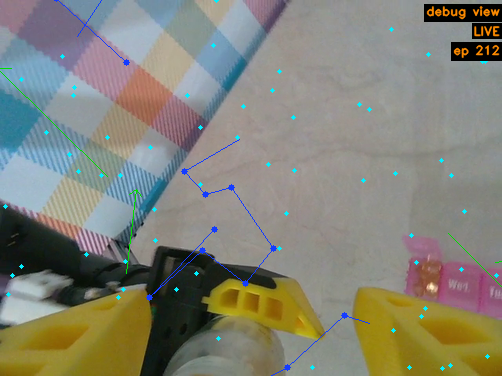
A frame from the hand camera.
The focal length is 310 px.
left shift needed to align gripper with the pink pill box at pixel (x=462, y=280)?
No.

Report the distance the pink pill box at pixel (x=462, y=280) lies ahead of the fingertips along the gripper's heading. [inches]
5.3 inches more.

